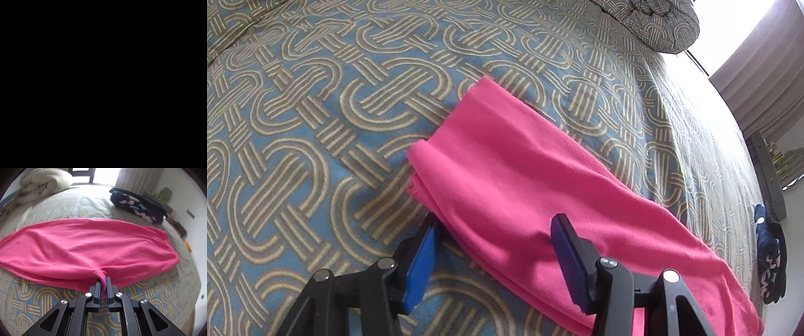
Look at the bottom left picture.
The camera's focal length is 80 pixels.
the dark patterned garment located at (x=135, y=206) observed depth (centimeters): 29
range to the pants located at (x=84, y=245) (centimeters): 15
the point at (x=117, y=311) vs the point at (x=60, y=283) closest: point at (x=117, y=311)
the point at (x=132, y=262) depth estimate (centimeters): 15
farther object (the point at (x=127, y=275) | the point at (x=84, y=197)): point at (x=84, y=197)
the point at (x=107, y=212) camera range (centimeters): 28
